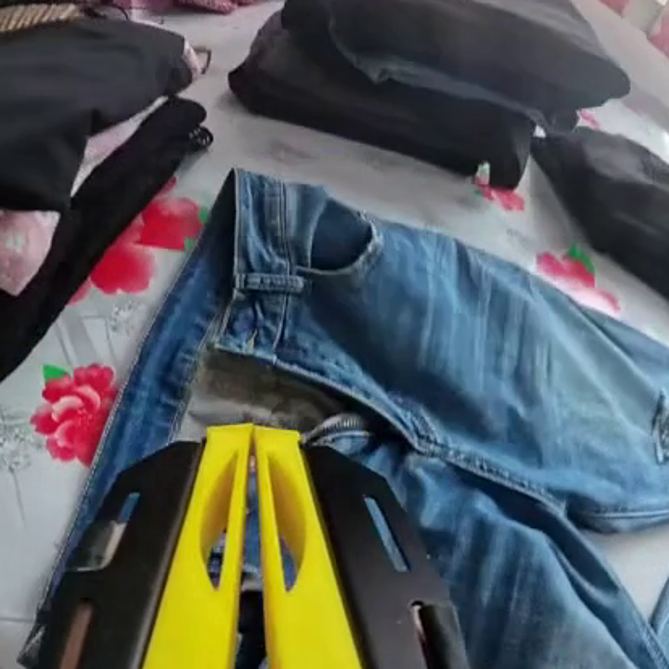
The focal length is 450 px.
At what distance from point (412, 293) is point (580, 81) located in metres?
0.376

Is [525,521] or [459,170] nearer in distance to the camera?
[525,521]

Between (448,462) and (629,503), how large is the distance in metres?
0.192

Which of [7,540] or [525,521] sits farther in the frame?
[525,521]

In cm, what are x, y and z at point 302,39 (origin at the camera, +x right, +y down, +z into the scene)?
(-2.7, -38.0, 53.2)

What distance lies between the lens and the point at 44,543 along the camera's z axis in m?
0.225

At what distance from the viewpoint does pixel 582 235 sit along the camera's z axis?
2.072 feet

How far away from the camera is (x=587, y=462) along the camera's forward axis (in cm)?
36.8

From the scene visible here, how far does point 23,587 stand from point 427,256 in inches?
16.53

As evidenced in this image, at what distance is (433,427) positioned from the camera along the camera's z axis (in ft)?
1.132

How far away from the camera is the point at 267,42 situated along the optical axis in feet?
1.776

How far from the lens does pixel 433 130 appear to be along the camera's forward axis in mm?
578

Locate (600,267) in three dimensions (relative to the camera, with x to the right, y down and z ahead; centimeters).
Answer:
(37.3, -10.7, 59.6)

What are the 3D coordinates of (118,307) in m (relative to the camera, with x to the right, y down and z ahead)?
(-0.174, -0.027, 0.347)

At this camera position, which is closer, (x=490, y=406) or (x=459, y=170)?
(x=490, y=406)

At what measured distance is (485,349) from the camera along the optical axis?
0.407 m

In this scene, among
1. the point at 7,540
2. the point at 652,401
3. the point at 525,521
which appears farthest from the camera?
the point at 652,401

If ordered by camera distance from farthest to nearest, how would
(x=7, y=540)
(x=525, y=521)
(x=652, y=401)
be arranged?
(x=652, y=401)
(x=525, y=521)
(x=7, y=540)

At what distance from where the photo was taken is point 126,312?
13.63 inches

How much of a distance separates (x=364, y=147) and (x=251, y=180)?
0.760 ft

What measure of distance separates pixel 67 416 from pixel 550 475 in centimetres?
37.8

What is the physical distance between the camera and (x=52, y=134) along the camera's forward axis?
190mm

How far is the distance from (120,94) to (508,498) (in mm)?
379
